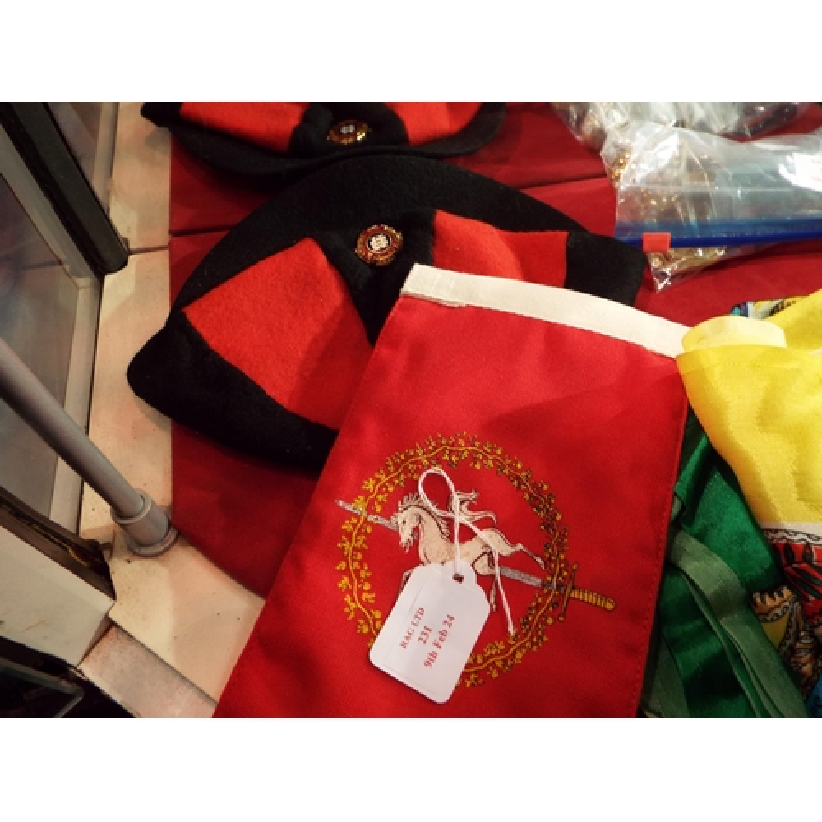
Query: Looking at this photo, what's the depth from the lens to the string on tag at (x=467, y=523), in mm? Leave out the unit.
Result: 400
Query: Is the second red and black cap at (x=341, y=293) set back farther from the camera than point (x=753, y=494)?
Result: Yes
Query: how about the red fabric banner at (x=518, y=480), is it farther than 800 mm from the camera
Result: No
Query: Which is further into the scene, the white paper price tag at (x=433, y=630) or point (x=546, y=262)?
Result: point (x=546, y=262)
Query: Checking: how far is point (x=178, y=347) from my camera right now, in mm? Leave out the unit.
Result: 477
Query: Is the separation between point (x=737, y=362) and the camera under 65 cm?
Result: Yes
